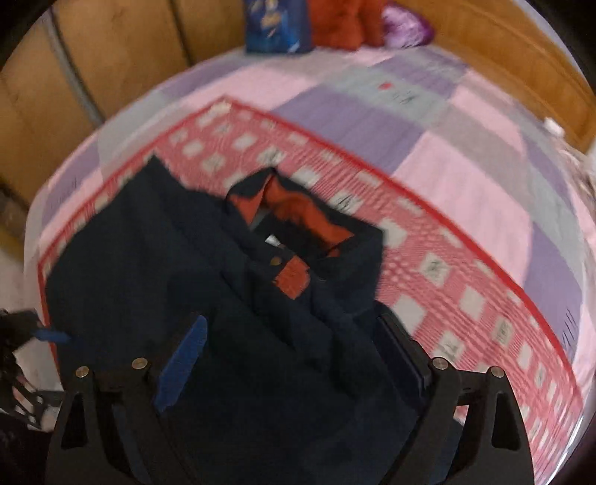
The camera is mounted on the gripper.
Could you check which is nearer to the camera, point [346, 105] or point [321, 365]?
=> point [321, 365]
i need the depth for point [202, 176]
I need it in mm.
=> 363
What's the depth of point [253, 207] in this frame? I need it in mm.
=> 298
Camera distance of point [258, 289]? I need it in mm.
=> 236
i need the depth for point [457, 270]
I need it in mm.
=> 260
